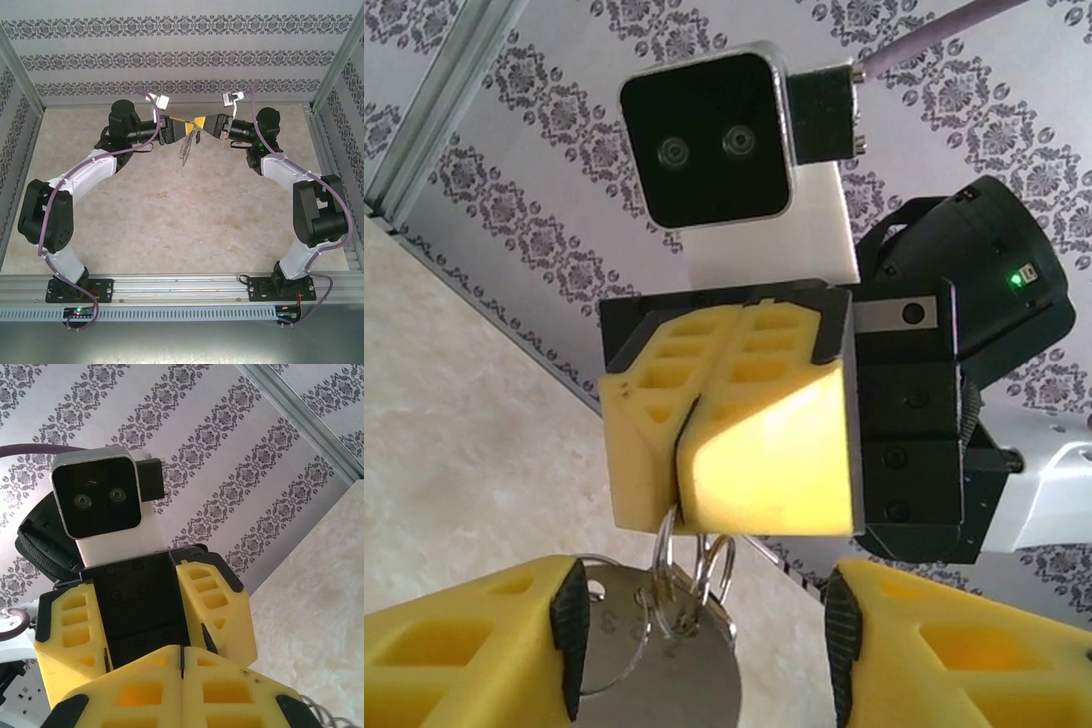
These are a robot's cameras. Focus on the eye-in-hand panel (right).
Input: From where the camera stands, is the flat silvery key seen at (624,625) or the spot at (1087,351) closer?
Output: Looks like the flat silvery key seen at (624,625).
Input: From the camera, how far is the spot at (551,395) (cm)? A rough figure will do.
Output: The depth is 62 cm.
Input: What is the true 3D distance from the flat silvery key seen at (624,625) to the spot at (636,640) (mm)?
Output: I get 4 mm.
